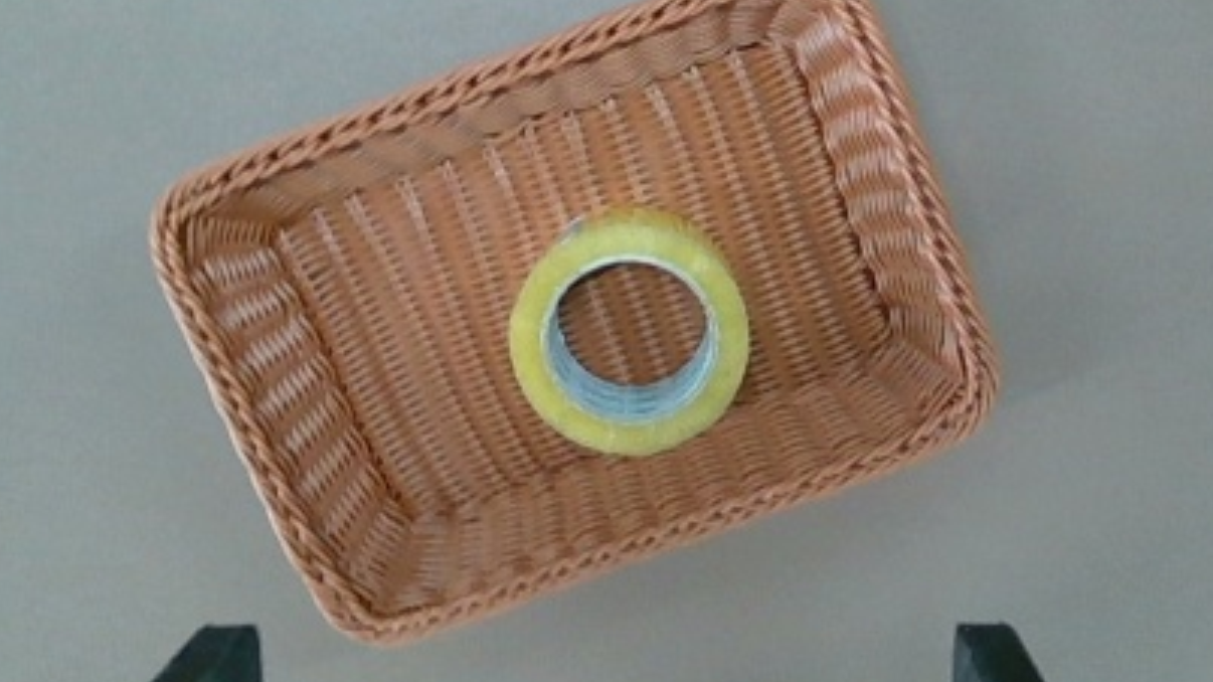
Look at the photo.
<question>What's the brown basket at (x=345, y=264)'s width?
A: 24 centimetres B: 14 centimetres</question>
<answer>A: 24 centimetres</answer>
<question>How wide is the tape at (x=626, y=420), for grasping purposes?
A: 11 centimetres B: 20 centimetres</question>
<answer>A: 11 centimetres</answer>
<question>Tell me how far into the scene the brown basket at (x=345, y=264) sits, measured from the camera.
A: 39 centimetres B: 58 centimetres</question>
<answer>B: 58 centimetres</answer>
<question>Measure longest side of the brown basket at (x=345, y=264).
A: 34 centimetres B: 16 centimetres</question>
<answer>A: 34 centimetres</answer>
